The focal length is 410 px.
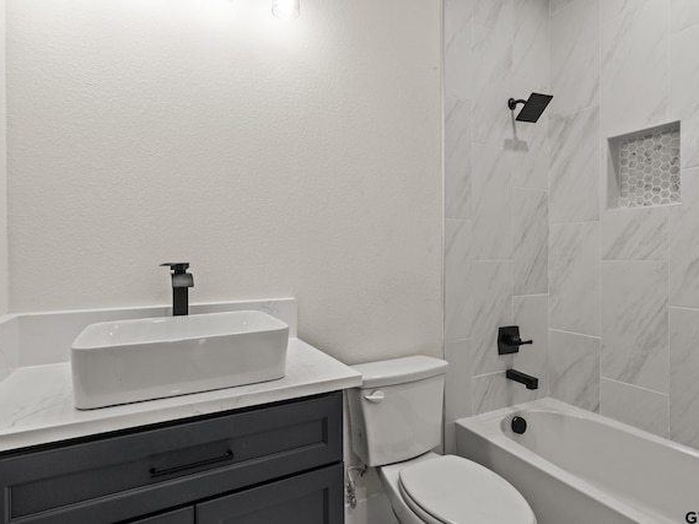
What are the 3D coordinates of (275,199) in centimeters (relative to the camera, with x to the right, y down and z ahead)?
(-27, -23, 152)

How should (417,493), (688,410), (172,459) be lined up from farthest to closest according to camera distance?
1. (688,410)
2. (417,493)
3. (172,459)

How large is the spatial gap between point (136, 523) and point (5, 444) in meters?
0.30

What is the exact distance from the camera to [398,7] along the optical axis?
1750 millimetres

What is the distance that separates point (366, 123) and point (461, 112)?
515 mm

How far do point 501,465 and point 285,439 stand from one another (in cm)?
108

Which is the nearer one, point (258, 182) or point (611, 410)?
point (258, 182)

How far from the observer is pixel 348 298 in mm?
1663

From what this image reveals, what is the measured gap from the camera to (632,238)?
1.80 meters

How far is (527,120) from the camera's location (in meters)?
2.03

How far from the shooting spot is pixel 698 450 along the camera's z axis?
156 cm

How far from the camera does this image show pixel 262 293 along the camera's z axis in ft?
4.92

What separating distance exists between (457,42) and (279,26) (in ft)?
2.82

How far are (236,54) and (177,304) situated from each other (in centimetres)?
88

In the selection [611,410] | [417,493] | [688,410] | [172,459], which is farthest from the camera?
[611,410]

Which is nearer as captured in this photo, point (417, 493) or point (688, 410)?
point (417, 493)

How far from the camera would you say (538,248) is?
214cm

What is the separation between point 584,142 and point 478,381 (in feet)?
4.15

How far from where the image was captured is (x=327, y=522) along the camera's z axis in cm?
108

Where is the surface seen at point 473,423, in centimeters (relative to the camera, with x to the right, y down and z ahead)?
(57, 74, 189)

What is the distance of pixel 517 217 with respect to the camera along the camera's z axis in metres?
2.07

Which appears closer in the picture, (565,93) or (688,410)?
(688,410)

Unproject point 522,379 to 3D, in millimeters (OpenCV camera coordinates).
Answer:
(832, 566, 1974)
